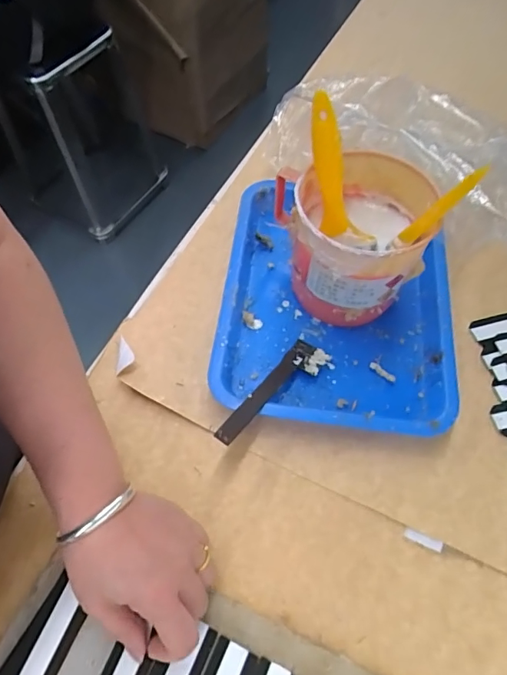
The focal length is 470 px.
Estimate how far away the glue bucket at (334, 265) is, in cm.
44.8
